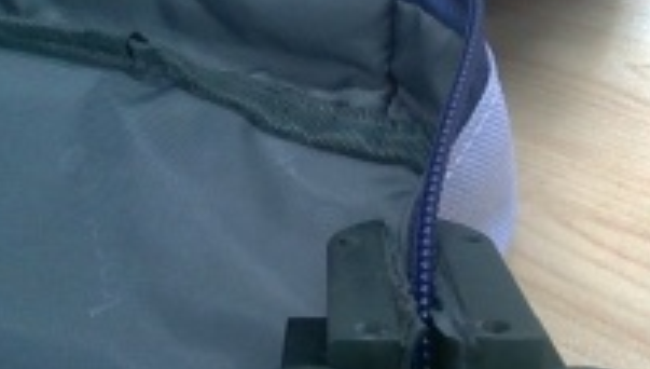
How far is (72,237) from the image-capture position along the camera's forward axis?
0.433ft

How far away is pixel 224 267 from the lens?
120mm

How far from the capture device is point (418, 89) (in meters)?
0.144

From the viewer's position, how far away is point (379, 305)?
8.1 cm

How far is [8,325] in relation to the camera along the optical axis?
4.52 inches

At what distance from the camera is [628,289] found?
131mm

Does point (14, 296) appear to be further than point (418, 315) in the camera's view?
Yes

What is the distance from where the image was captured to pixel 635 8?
179mm

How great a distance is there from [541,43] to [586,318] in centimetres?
7.5

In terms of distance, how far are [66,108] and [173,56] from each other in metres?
0.027

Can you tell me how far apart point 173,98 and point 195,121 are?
11mm

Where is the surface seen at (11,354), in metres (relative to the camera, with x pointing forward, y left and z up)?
(0.109, 0.049, -0.027)

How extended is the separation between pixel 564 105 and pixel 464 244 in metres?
0.080

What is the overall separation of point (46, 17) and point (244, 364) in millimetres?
120

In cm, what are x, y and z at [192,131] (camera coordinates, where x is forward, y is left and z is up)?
(15.4, 2.8, 1.1)

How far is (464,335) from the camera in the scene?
0.243 ft

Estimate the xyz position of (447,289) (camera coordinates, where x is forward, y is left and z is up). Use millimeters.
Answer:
(85, -15, -13)

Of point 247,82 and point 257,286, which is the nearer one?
point 257,286

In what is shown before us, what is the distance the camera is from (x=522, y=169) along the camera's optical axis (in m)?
0.151

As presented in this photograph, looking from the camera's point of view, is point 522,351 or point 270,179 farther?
point 270,179

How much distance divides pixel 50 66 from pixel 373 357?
0.133m

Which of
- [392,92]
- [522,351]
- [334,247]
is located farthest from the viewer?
[392,92]

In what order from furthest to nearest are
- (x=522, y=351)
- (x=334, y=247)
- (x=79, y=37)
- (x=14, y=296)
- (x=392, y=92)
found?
(x=79, y=37)
(x=392, y=92)
(x=14, y=296)
(x=334, y=247)
(x=522, y=351)
